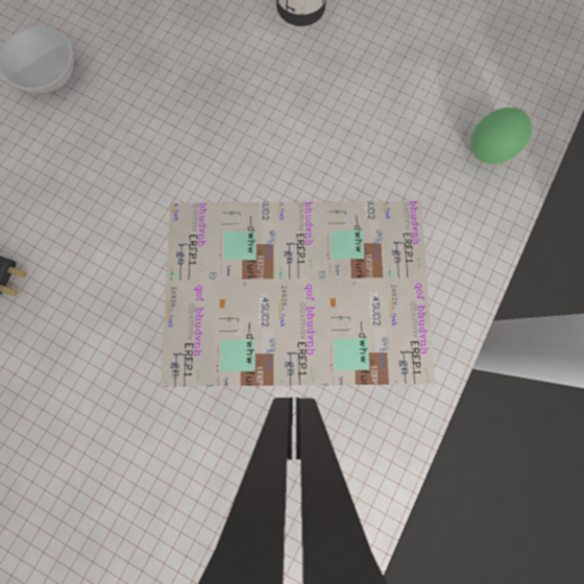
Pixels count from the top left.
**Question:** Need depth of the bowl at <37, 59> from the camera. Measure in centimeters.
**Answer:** about 37.9 centimeters

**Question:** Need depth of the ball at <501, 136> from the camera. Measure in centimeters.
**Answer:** about 31.5 centimeters

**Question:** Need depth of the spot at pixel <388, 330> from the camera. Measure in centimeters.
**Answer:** about 33.3 centimeters

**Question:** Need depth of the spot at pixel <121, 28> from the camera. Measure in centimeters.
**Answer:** about 39.1 centimeters

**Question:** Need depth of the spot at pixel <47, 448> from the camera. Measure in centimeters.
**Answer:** about 31.4 centimeters

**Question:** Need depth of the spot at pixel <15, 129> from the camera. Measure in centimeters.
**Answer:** about 36.9 centimeters

